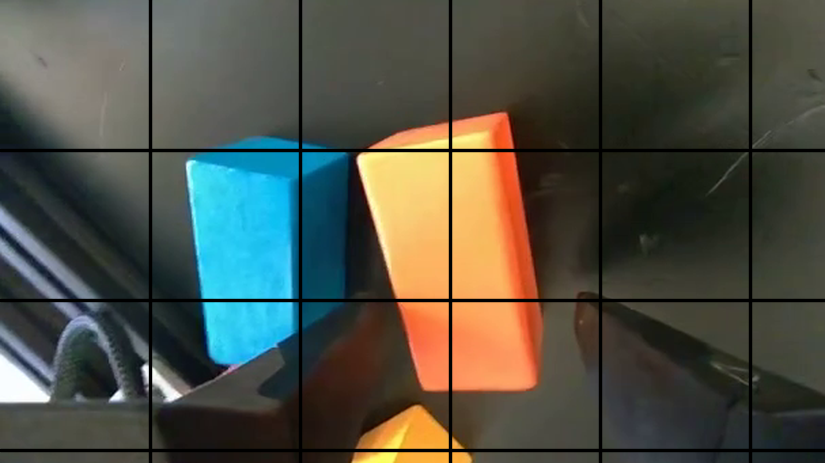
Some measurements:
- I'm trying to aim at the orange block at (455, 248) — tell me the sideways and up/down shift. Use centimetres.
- left 0.7 centimeters and up 2.3 centimeters
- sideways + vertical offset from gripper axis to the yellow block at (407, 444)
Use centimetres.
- left 2.0 centimeters and down 5.1 centimeters
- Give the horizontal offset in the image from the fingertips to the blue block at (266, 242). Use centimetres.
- left 4.9 centimeters
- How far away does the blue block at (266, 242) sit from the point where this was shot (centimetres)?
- approx. 9.9 centimeters
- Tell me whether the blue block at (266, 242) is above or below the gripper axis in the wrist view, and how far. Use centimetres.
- up 1.9 centimeters
